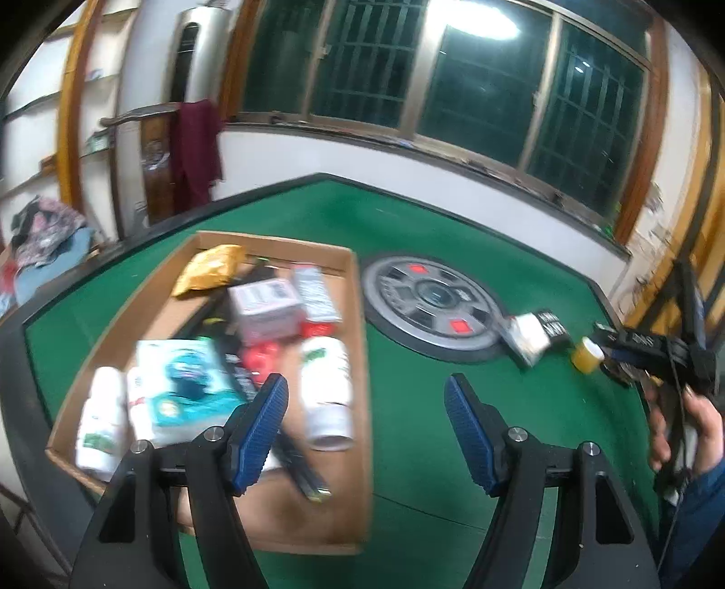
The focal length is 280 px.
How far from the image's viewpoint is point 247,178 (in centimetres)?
153.5

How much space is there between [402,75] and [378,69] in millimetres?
153

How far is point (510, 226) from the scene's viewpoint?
3.866ft

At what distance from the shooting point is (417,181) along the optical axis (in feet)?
4.078

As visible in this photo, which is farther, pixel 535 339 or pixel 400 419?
pixel 535 339

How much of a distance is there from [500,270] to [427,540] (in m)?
0.450

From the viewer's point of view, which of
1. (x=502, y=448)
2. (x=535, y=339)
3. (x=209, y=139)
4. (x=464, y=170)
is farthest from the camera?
(x=464, y=170)

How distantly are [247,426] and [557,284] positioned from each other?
614mm

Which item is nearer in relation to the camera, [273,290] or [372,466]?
[372,466]

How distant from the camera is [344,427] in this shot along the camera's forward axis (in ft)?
0.482

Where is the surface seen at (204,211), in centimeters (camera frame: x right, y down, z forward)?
(-27.4, -16.5, 40.0)

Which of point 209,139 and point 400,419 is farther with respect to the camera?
point 209,139

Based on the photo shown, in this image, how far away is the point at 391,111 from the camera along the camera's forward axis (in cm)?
125.0

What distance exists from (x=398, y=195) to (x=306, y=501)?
0.716 m

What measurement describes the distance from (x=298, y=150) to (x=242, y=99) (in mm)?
708

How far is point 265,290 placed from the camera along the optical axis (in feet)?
0.640

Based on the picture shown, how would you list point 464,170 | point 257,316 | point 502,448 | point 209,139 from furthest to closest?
1. point 464,170
2. point 209,139
3. point 257,316
4. point 502,448

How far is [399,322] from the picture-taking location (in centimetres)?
28.3

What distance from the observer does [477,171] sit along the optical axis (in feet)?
3.636

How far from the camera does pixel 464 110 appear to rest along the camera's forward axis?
1.082 m

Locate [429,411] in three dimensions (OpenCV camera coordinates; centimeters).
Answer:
(5.1, 8.2, 20.4)

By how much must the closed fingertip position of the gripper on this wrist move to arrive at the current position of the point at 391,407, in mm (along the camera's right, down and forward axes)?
(21, 41, 71)

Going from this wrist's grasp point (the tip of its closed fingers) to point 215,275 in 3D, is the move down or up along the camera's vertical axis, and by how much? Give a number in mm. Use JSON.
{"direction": "up", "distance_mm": 64}

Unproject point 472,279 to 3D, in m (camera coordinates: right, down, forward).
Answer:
(0.166, -0.043, 0.403)

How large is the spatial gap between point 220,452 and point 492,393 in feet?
0.761

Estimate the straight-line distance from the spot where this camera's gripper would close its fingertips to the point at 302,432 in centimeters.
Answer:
7.1

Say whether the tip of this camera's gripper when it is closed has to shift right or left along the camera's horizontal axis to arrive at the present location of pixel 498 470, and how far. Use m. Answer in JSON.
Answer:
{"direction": "right", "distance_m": 0.037}
